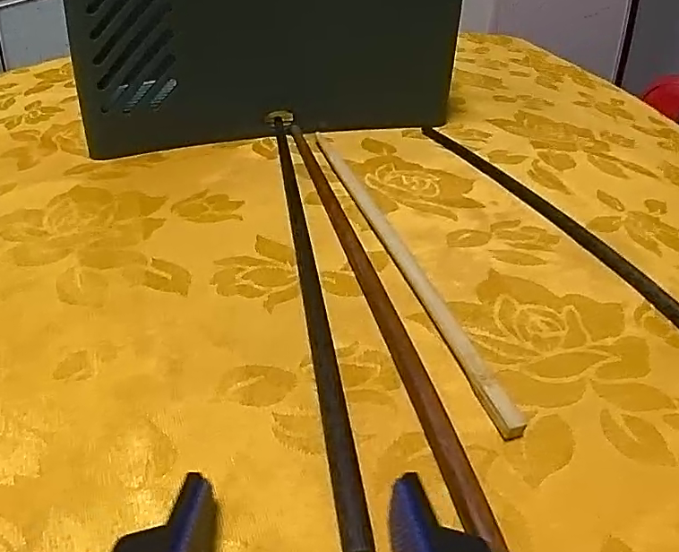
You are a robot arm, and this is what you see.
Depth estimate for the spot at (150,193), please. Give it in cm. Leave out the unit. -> 24.4
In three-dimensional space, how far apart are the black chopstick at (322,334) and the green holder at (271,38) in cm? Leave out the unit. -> 17.1
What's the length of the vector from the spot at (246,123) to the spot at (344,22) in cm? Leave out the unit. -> 7.6
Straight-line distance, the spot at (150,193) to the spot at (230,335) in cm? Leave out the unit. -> 10.7
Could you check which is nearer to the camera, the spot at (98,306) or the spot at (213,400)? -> spot at (213,400)
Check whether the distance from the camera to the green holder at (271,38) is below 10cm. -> no
